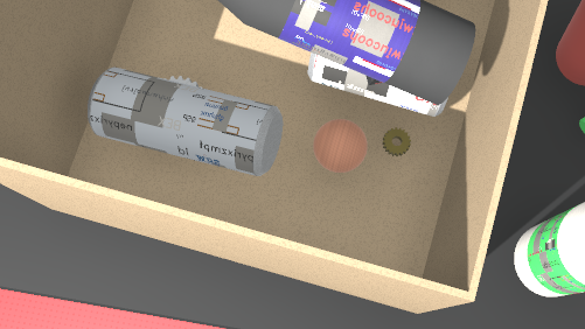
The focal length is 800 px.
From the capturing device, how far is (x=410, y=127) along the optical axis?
0.659 m

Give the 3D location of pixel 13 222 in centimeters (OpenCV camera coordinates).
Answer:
(-21.6, 4.5, 65.1)

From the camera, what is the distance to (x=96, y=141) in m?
0.661

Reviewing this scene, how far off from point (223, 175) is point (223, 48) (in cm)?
10.8

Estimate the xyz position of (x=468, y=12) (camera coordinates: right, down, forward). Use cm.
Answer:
(15.2, -13.1, 68.0)

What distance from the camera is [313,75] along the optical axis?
0.623m

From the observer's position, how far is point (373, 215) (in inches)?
25.36

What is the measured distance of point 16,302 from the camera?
147.5 cm

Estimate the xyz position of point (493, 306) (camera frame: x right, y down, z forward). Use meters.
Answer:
(0.161, 0.114, 0.630)

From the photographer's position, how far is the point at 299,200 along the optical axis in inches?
25.50

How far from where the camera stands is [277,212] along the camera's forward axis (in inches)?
25.43

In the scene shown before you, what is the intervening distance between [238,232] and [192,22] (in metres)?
0.304

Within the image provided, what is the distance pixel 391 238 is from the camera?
25.19 inches

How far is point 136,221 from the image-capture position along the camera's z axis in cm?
53.2
